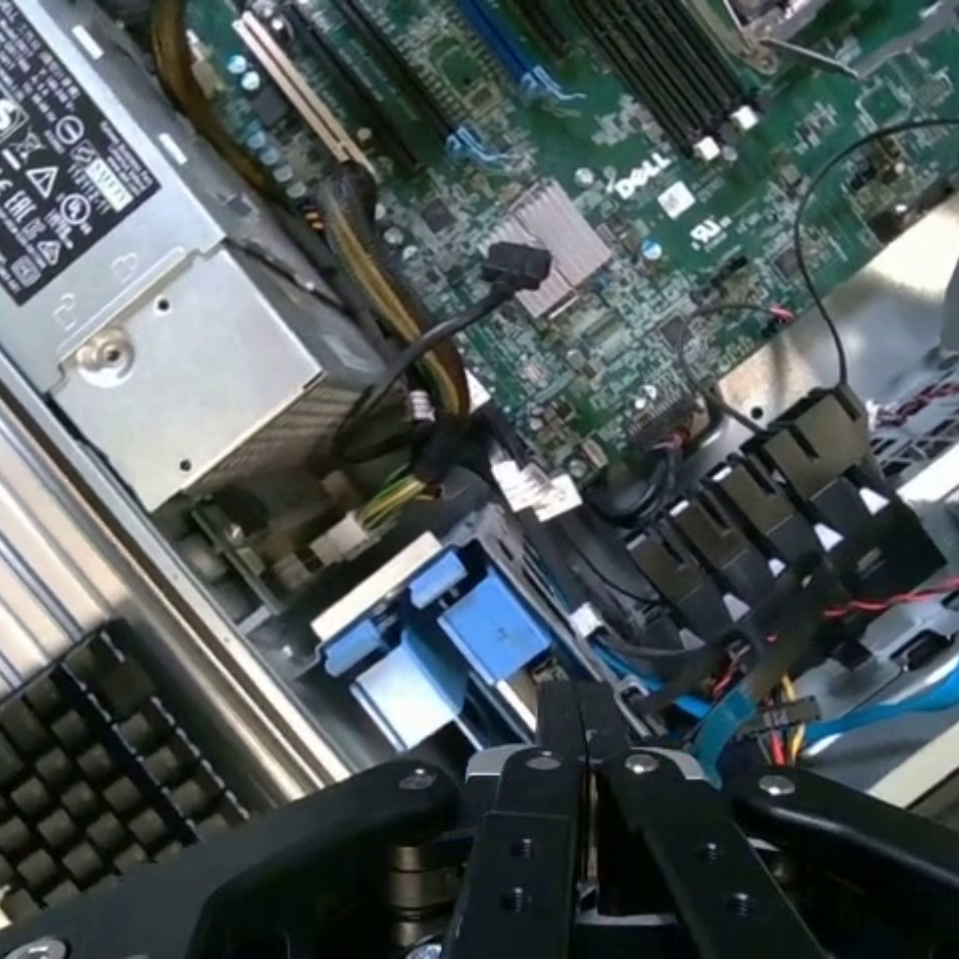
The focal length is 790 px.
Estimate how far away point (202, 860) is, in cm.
8.5
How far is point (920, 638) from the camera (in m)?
0.279
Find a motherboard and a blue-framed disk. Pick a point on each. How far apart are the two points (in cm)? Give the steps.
Motherboard: at (726, 258), depth ≈ 35.4 cm
Blue-framed disk: at (478, 632), depth ≈ 22.5 cm
Gap across the image ≈ 18.0 cm
Depth gap = 35.4 − 22.5 = 12.9 cm
Total distance = √(gap across the image² + depth gap²) = √(18.0² + 12.9²) = 22.1 cm
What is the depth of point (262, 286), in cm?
21.5
